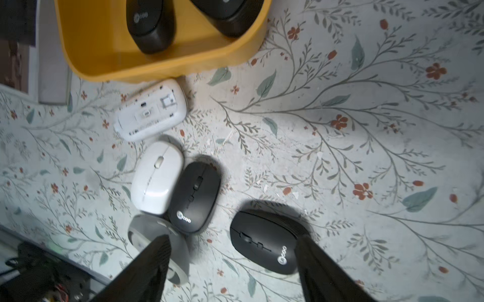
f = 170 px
A curtain drawn across the picture starting from the left side would cover which first, the white mouse located at (158,170) or the black mouse located at (264,234)? Answer in JSON. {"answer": "the white mouse"}
Which direction, as seen by the camera, would carry the white mouse located at (158,170) toward the black mouse located at (264,234) rather than away from it: right or left? Answer in JSON. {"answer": "right"}
Suppose the picture is drawn on a screen starting at its top row. Which shows up first, the white mouse located at (158,170) or the black mouse located at (264,234)? Answer in JSON. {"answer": "the white mouse"}
After a quarter turn clockwise of the image, which of the white mouse located at (158,170) or the black mouse located at (264,234) lies closer to the right edge? Answer in JSON. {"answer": "the white mouse"}
